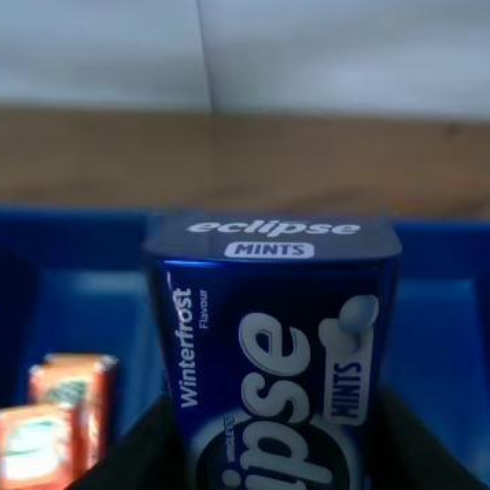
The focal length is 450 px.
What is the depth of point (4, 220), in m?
0.218
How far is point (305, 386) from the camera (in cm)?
6.5
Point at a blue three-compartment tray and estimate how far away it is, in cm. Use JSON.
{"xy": [40, 288], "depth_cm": 27.2}
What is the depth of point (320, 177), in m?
0.332
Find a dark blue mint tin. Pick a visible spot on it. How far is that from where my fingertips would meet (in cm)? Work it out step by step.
Where the fingertips would meet: pixel (291, 385), depth ≈ 9.9 cm
Dark blue mint tin: pixel (272, 286), depth ≈ 5.9 cm
Forward = object depth − fingertip depth = 5.9 − 9.9 = -4.0 cm
Right of the fingertips ≈ -0.3 cm
Down from the fingertips ≈ -2.5 cm
Distance = √(forward² + right² + down²) = √((-4.0)² + (-0.3)² + (-2.5)²) = 4.7 cm
